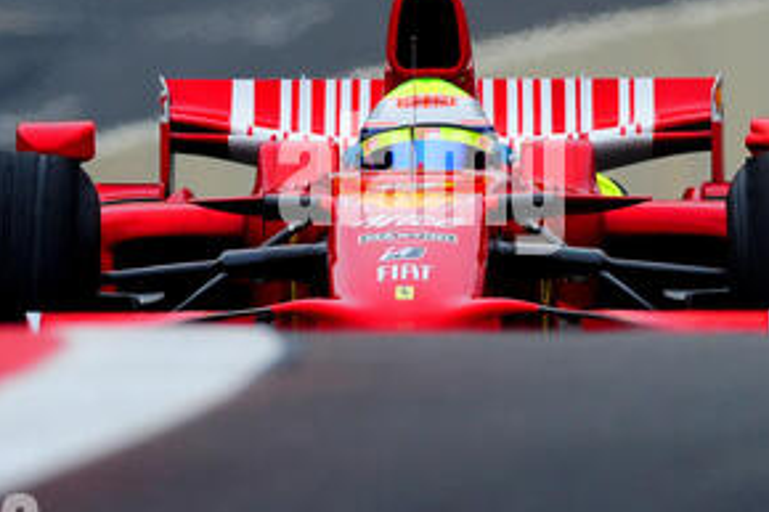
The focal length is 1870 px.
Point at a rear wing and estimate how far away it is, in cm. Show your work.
Location: (502, 99)
Edge pixels: (163, 120), (719, 115)
Span in the image = √((719 - 163)² + (120 - 115)²) = 556 px
Real span ≈ 113.6 cm
Depth = focal length × real span / span in the image = 1870 × 113.6 / 556 = 382.1 cm
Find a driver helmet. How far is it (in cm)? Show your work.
Location: (428, 131)
Edge pixels: (361, 131), (494, 133)
Span in the image = √((494 - 361)² + (133 - 131)²) = 133 px
Real span ≈ 22.3 cm
Depth = focal length × real span / span in the image = 1870 × 22.3 / 133 = 313.5 cm
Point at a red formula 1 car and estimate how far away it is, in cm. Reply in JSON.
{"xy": [430, 205], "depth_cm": 275.0}
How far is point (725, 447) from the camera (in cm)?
153.4
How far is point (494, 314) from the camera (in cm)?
242.9
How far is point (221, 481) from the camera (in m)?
1.508
